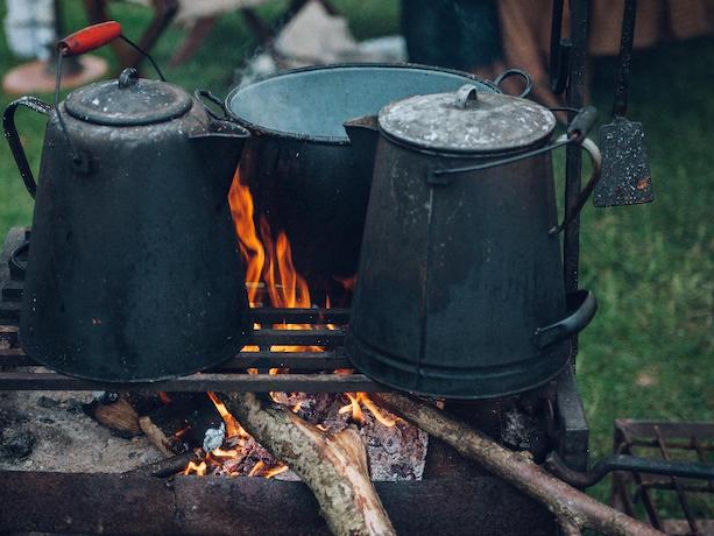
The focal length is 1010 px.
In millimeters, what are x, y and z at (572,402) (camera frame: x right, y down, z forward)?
(436, 273, 2061)

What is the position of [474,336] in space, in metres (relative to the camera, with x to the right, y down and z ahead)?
(0.22, 0.13, 1.88)

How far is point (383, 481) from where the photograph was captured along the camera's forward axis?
2.04 m

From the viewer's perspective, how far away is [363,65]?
2.61 metres

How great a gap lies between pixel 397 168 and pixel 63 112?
2.08 feet

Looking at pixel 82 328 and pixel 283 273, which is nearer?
pixel 82 328

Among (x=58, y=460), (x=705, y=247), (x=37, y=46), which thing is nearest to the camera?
(x=58, y=460)

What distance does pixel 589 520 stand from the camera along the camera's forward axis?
6.37ft

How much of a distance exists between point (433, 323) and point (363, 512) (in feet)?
1.27

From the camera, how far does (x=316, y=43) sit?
577 cm

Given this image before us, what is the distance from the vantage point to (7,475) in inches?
79.9

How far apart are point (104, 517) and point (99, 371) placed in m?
0.34

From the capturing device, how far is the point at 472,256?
1828 mm

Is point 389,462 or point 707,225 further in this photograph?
point 707,225

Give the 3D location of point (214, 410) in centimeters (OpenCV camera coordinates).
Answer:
(-31, 31, 222)

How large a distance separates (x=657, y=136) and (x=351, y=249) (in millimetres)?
3238

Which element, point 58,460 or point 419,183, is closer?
point 419,183

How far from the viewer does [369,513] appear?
193cm

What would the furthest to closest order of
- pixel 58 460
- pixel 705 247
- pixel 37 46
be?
1. pixel 37 46
2. pixel 705 247
3. pixel 58 460

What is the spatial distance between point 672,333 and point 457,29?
216cm

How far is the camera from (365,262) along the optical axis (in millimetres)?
1966

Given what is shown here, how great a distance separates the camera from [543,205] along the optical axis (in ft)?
6.13

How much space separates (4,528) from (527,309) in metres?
1.16
